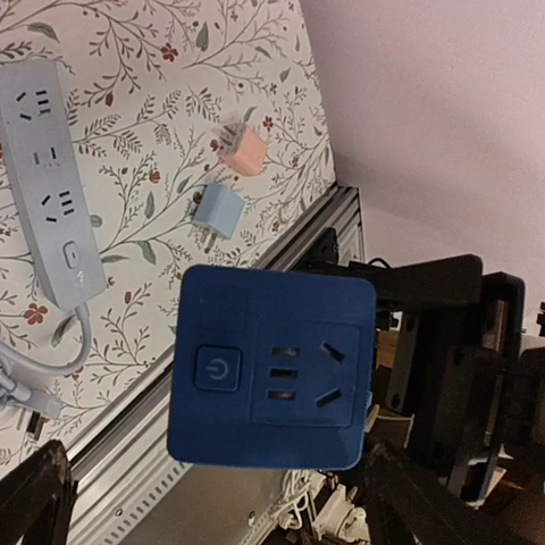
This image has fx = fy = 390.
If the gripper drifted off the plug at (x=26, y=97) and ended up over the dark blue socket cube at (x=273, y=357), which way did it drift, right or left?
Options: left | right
right

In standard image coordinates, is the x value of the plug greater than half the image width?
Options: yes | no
no

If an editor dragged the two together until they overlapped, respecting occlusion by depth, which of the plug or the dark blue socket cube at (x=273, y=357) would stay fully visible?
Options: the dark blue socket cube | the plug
the dark blue socket cube

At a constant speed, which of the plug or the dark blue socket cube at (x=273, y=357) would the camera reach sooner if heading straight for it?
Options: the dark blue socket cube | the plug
the dark blue socket cube

